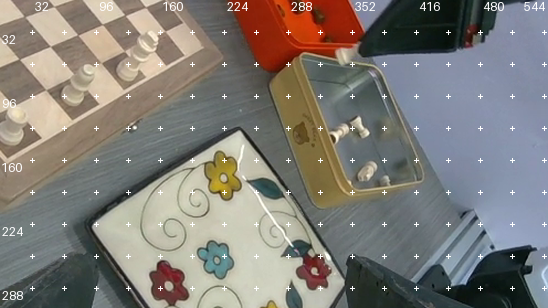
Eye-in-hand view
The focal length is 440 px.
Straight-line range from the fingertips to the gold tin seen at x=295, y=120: 39.9 centimetres.
